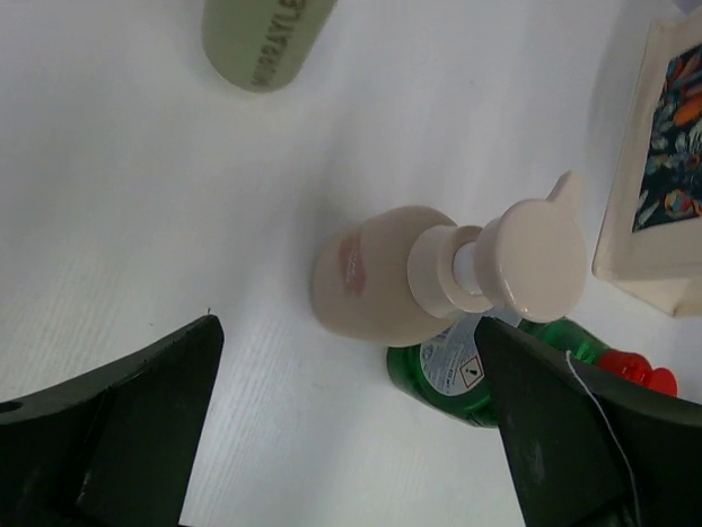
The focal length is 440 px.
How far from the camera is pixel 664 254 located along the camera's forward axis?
417mm

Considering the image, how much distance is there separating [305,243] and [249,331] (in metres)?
0.08

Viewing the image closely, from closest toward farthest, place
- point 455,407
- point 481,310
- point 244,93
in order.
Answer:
point 481,310 → point 455,407 → point 244,93

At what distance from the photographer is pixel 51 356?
0.894 feet

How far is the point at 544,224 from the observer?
0.546 feet

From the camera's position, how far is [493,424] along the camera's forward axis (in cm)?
26.2

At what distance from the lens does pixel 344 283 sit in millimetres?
269

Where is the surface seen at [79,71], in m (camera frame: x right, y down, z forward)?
(-0.177, -0.125, 0.287)

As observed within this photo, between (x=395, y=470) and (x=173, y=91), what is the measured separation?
0.34 m

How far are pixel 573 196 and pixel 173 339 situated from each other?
159 millimetres

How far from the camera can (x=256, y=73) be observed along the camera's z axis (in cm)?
28.1

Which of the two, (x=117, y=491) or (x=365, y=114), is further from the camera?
(x=365, y=114)

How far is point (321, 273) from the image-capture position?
1.026ft

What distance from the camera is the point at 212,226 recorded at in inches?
12.38

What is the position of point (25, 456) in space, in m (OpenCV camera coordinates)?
(-0.044, 0.026, 0.059)

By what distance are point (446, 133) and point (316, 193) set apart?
0.457 feet

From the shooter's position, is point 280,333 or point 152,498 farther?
point 280,333

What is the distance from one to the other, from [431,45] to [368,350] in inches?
10.90

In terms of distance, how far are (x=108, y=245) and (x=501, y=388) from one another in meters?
0.26

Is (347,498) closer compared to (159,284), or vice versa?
(159,284)

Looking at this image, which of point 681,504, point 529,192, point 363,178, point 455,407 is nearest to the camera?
point 681,504

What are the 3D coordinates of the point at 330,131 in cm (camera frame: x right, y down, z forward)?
(-1.7, -10.6, 35.3)

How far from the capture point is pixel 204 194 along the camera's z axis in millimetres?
314
